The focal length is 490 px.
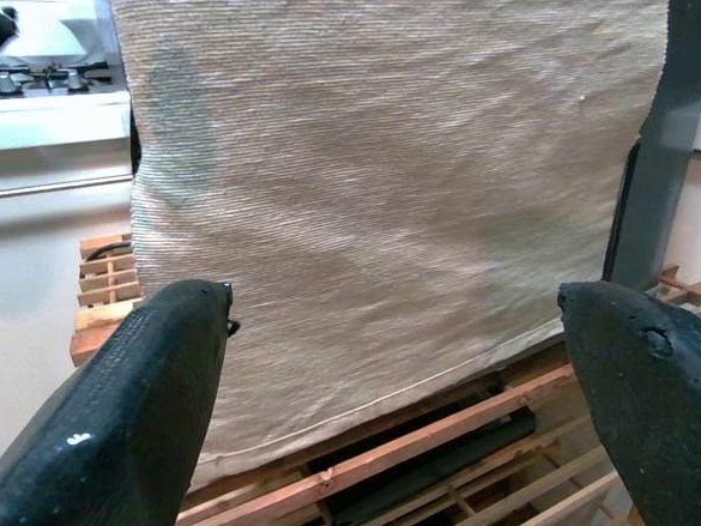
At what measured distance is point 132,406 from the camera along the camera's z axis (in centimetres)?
6.0

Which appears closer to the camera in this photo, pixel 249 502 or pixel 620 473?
pixel 620 473

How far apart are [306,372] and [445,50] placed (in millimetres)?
185

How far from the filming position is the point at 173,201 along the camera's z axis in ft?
0.704

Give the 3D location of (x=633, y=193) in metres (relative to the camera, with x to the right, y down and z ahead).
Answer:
(0.207, -0.051, 0.346)

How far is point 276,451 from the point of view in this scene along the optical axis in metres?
0.286

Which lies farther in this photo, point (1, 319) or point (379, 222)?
point (1, 319)

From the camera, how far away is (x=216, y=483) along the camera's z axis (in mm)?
287

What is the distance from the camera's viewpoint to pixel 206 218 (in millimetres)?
219

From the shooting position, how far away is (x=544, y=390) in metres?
0.364

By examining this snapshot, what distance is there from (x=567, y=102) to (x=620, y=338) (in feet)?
0.784

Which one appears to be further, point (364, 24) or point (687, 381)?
point (364, 24)

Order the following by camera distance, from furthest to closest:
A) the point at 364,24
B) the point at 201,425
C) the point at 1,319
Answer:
the point at 1,319
the point at 364,24
the point at 201,425

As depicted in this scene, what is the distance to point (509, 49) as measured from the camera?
244 mm

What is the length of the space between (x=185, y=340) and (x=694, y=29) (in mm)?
384

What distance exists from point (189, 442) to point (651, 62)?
34.1 centimetres

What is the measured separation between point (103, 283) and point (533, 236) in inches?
18.10

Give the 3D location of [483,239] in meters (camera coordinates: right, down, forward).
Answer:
(0.080, -0.015, 0.292)

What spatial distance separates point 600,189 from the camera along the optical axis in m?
0.326

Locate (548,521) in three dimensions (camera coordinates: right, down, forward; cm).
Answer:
(19.4, 25.5, 47.9)

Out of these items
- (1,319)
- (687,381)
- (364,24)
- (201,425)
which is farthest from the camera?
(1,319)

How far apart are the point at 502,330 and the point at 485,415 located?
0.207ft

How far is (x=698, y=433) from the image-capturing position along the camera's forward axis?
6.2cm
